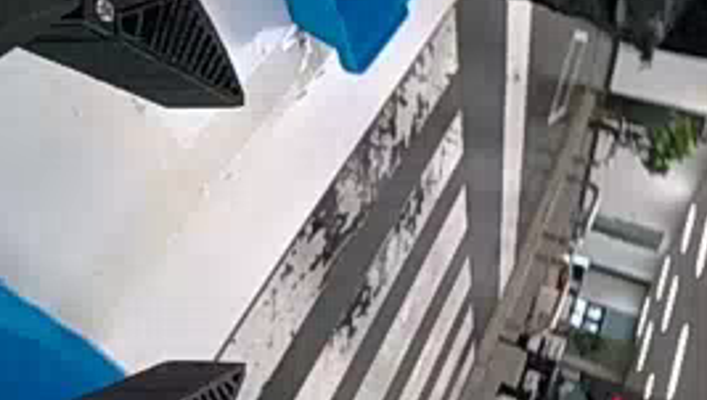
What depth does the camera see the point at (512, 290) at in centimeters? Answer: 681
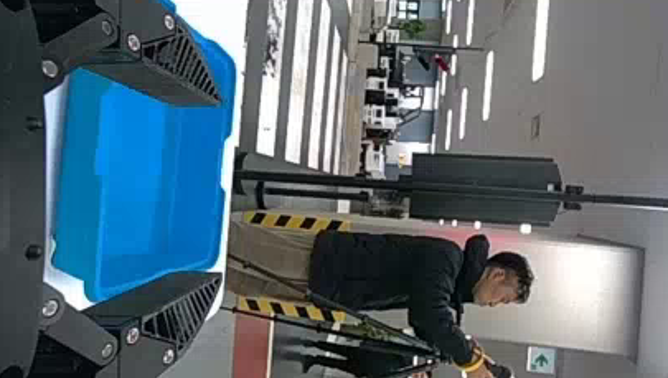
What depth does the camera see the point at (523, 96) at in centimeters? Answer: 435
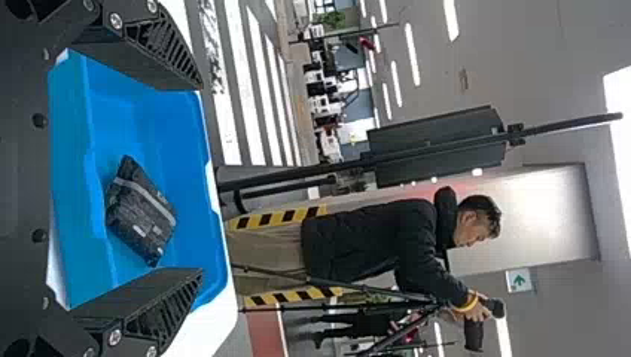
What depth does the camera see the point at (597, 220) at in centimeters? Answer: 227
